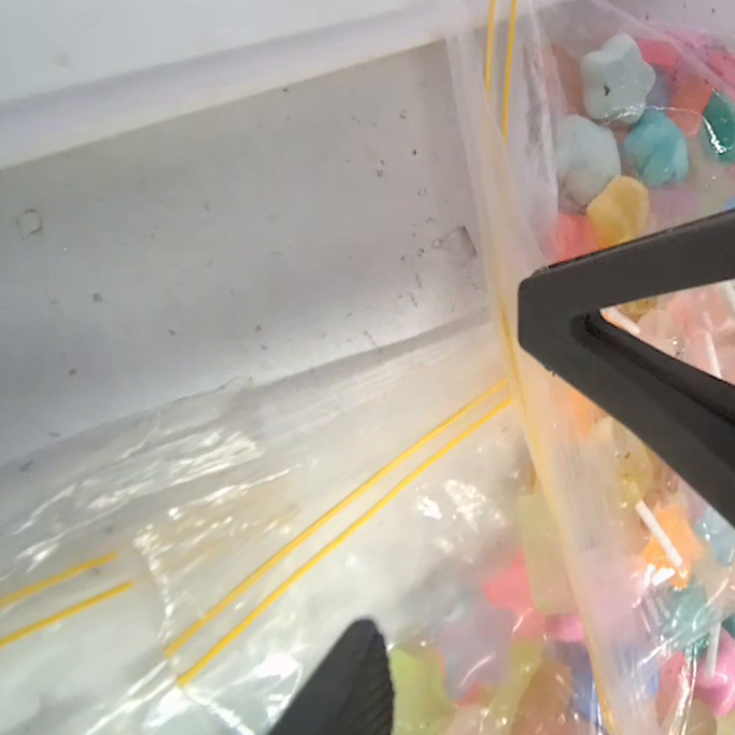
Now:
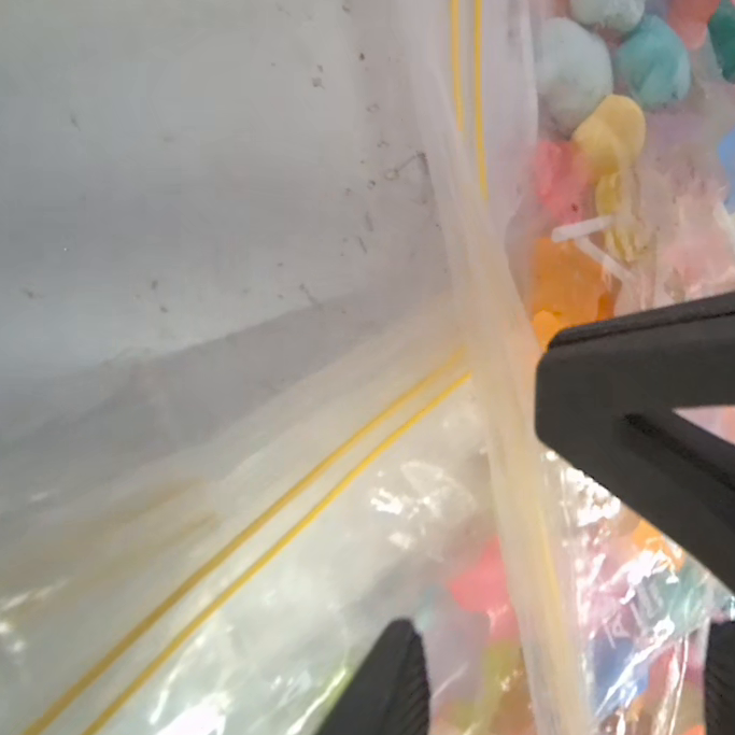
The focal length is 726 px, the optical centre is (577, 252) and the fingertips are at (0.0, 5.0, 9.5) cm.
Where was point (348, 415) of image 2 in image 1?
[399, 434]
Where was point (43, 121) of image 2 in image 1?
[186, 207]
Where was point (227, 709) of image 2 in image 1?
[303, 658]
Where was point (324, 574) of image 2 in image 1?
[379, 563]
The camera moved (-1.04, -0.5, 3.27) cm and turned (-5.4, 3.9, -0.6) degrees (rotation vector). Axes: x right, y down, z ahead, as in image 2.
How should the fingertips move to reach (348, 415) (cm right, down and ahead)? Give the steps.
Same point in image 1: (399, 434)
Lens distortion: small, but non-square pixels can throw off triangulation
Estimated depth ≈ 13.7 cm
Right of the camera ≈ -4.3 cm
Down from the camera ≈ 2.9 cm
From the fingertips = (right, down, depth) − fingertips = (-4.3, 2.9, 13.7) − (0.0, 5.0, 9.5) = (-4.3, -2.1, 4.2) cm
Between the fingers? no
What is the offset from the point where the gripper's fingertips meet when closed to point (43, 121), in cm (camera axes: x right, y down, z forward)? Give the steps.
Same point in image 1: (186, 207)
Lens distortion: small
With the camera's turn undone = (186, 207) rotated by (5.4, -3.9, 0.6) degrees = (116, 130)
Parallax in x = 116 − 43 = 73 px
Pixels from centre = 116 − 577 = -461 px
Depth = (focal length × move right − pixels from centre × move ahead) ÷ parallax = (726 × (-1.04) − (-461) × 3.27) ÷ 73 = (-755.04 − (-1507.47)) ÷ 73 = 752.43 ÷ 73 = 10.3 cm
Right of the camera ≈ -7.6 cm
Down from the camera ≈ -1.7 cm
From the fingertips = (right, down, depth) − fingertips = (-7.6, -1.7, 10.3) − (0.0, 5.0, 9.5) = (-7.6, -6.7, 0.8) cm
Between the fingers? no
